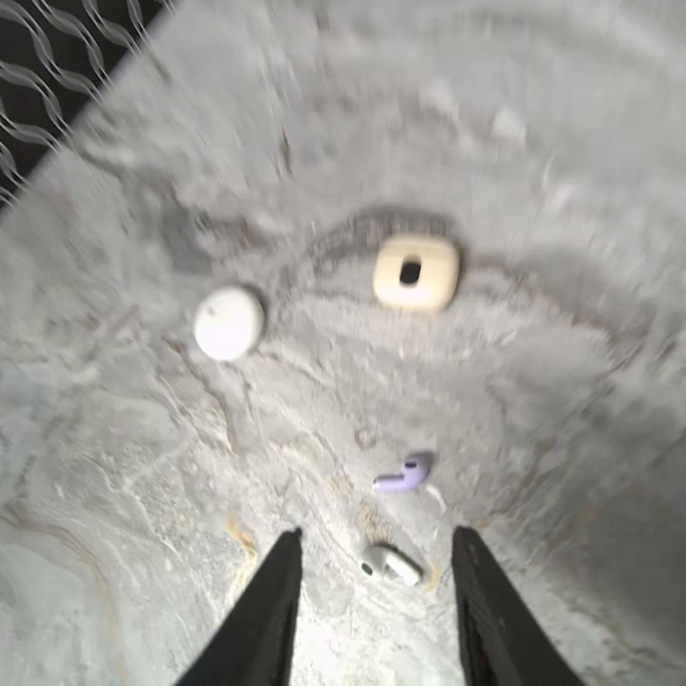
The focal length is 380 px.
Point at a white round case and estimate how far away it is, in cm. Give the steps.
Position in the image: (228, 323)
Endpoints: (201, 349), (257, 296)
Apparent size = √((257 − 201)² + (349 − 296)²) = 77 px
True size ≈ 5.0 cm
Distance = focal length × true size ÷ apparent size = 380 × 5.0 ÷ 77 = 24.7 cm
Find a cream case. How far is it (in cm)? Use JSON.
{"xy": [415, 273], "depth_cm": 23.5}
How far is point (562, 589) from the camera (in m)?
0.182
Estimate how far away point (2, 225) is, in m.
0.403
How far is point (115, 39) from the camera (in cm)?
50.0
